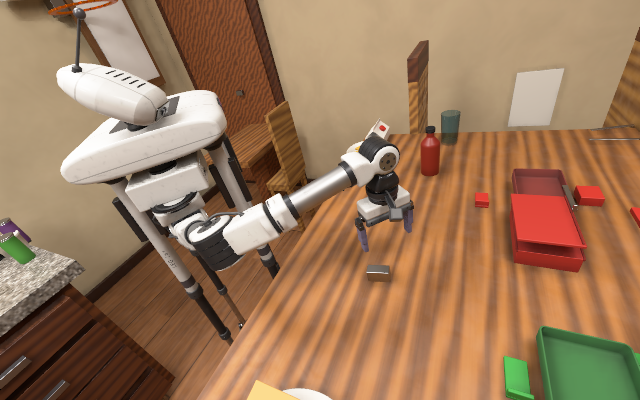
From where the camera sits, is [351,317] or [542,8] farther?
[542,8]

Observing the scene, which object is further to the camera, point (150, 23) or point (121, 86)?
point (150, 23)

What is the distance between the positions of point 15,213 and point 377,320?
8.090ft

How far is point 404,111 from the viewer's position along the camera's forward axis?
85.05 inches

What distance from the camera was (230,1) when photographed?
2129 millimetres

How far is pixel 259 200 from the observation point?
9.804 feet

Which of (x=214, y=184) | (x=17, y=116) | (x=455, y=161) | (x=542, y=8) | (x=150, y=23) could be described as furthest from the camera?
(x=214, y=184)

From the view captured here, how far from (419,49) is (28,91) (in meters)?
2.455

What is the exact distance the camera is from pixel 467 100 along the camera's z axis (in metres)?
1.944

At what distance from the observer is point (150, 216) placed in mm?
923

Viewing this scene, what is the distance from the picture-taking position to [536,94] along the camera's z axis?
175.8 centimetres

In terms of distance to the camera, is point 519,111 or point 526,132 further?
point 519,111

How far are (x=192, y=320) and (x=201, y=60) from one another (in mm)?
2198

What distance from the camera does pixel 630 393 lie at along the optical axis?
426 millimetres

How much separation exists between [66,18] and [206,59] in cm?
94.7

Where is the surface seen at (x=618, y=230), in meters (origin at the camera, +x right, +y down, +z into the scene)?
(0.736, 0.075, 0.692)

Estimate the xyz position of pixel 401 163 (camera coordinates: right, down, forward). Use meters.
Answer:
(0.337, -0.151, 1.161)

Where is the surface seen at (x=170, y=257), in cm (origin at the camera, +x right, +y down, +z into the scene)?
(-53.9, 20.7, 101.2)

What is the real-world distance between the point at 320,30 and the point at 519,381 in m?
2.231

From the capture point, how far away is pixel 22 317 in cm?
98.4

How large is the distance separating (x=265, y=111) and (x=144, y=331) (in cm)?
198.3

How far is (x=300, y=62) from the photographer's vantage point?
7.399 feet

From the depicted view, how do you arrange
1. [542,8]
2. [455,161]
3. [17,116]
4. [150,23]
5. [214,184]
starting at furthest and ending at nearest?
[214,184]
[150,23]
[17,116]
[542,8]
[455,161]
